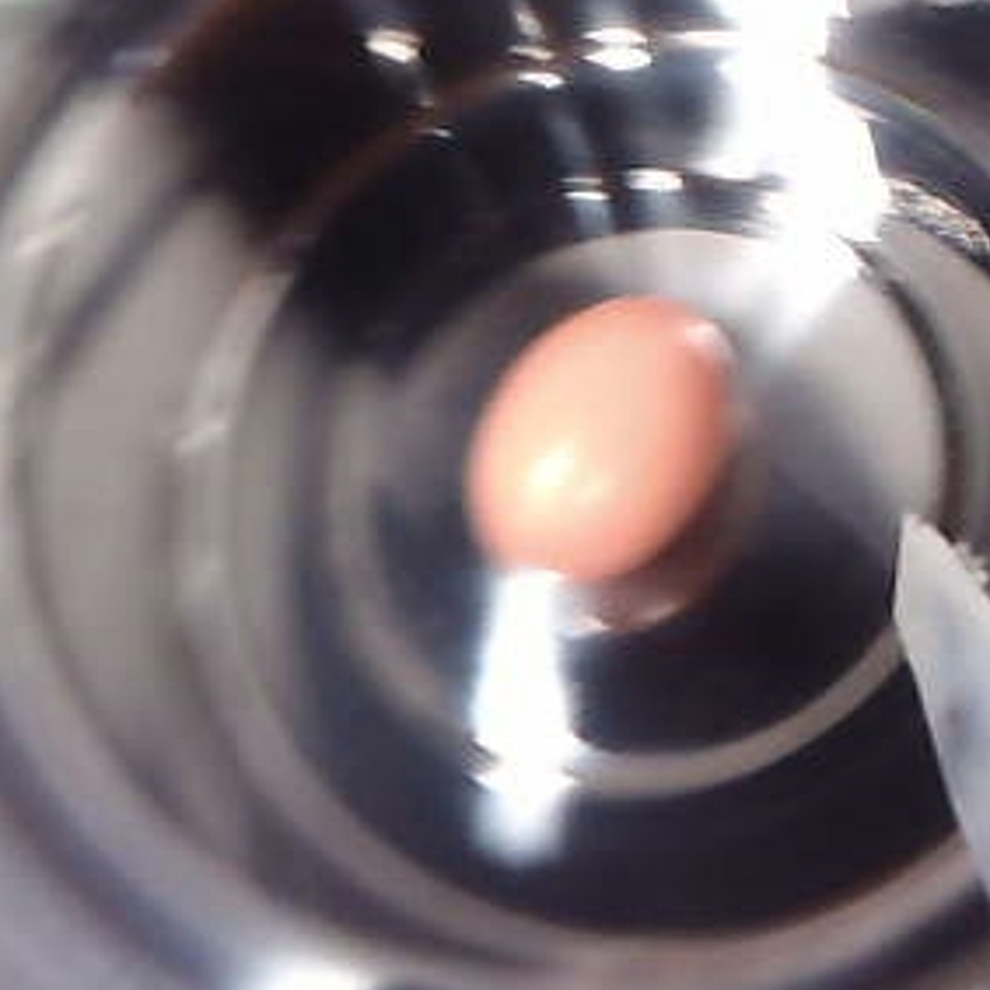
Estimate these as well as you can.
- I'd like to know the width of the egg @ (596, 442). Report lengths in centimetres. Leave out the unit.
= 4.2
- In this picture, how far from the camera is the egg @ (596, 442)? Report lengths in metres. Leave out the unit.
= 0.286
